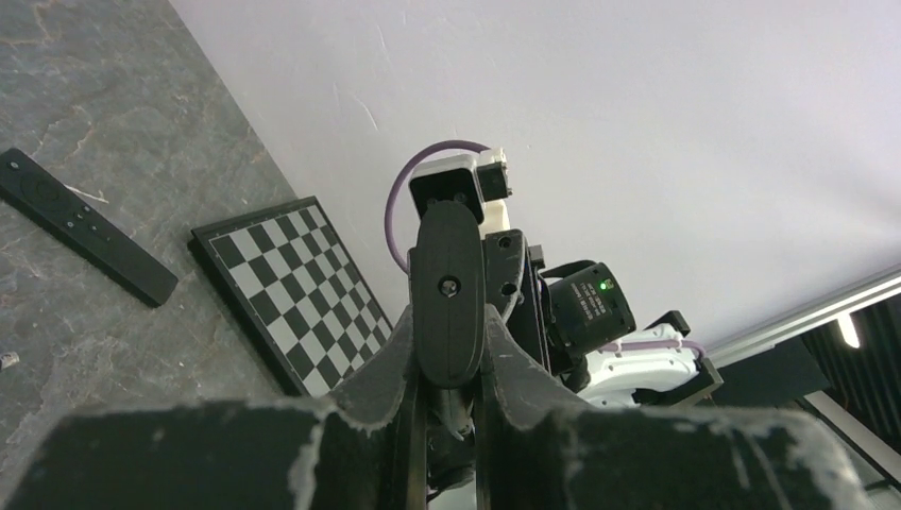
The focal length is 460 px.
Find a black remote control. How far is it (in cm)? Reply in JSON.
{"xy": [35, 193], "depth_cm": 33.0}
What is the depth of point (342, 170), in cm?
76.2
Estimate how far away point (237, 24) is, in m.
0.70
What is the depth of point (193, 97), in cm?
60.5
